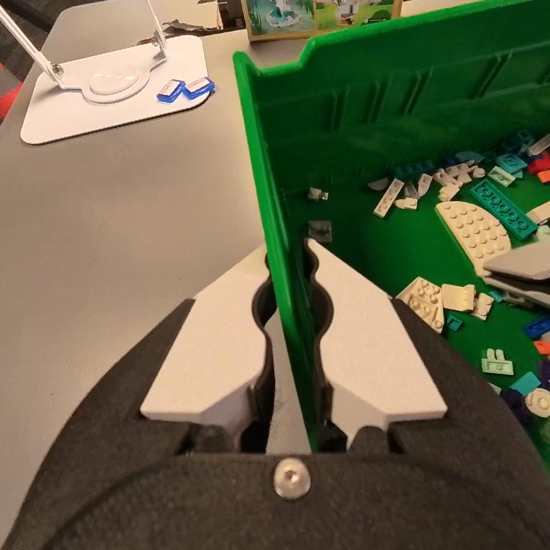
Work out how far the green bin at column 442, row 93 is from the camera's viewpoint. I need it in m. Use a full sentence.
The distance between the lens and the green bin at column 442, row 93 is 0.170 m.
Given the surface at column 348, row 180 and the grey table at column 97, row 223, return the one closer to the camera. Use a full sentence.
Comparing the surface at column 348, row 180 with the grey table at column 97, row 223, the nearer to the camera is the surface at column 348, row 180.
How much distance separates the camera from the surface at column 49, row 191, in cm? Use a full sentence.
The depth of the surface at column 49, row 191 is 32.2 cm.
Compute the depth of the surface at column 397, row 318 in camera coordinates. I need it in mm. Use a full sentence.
The estimated depth of the surface at column 397, row 318 from the camera is 86 mm.
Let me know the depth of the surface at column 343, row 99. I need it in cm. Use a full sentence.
The estimated depth of the surface at column 343, row 99 from the camera is 15.9 cm.
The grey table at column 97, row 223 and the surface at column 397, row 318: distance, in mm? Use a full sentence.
The vector from the grey table at column 97, row 223 to the surface at column 397, row 318 has a length of 293 mm.
